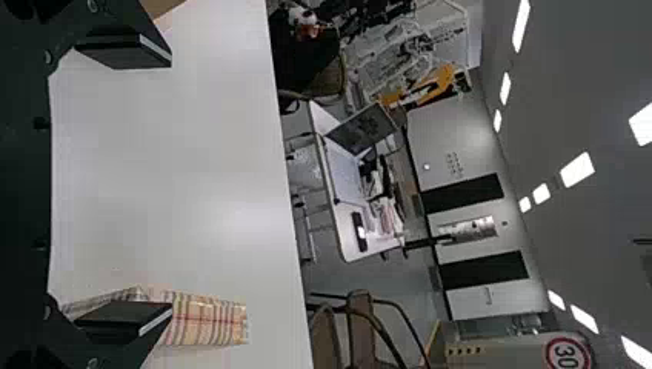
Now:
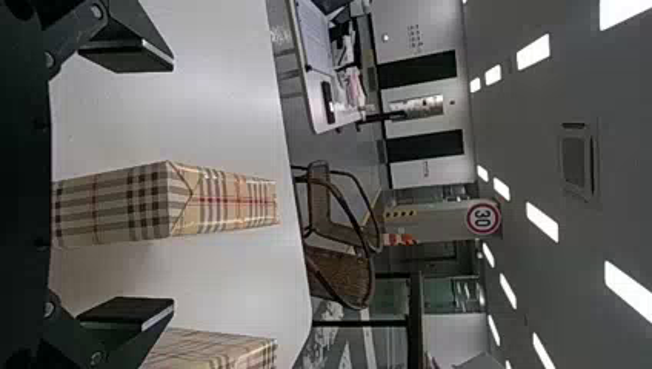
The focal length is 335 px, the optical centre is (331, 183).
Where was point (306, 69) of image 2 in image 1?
[335, 203]
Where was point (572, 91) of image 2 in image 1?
[633, 205]
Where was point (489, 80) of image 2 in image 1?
[539, 199]
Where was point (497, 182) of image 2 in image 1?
[576, 310]
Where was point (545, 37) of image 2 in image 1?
[584, 155]
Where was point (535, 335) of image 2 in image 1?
out of view
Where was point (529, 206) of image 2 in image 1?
[626, 342]
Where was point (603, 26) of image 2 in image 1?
[641, 142]
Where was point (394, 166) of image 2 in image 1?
[451, 294]
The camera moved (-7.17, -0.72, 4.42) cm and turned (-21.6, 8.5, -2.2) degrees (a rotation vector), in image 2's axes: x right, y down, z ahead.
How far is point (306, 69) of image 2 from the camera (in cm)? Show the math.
Same point in image 1: (335, 203)
Lens distortion: small
Without the rotation = (335, 203) rotated by (21.6, -8.5, 2.2) degrees = (285, 71)
Parallax in x = 285 - 306 = -21 px
Pixels from centre = 285 - 331 = -46 px
Depth = (focal length * move right - pixels from centre * move ahead) / parallax = (335 * (-7.17) - (-46) * 4.42) / (-21) = (-2401.95 - (-203.32)) / (-21) = -2198.63 / (-21) = 104.7 cm
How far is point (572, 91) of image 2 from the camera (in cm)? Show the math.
Same point in image 1: (633, 205)
Lens distortion: small
Without the rotation = (633, 205) rotated by (21.6, -8.5, 2.2) degrees = (564, 90)
Parallax in x = 564 - 572 = -8 px, too small to triangulate
Depth by eye: about 359.5 cm
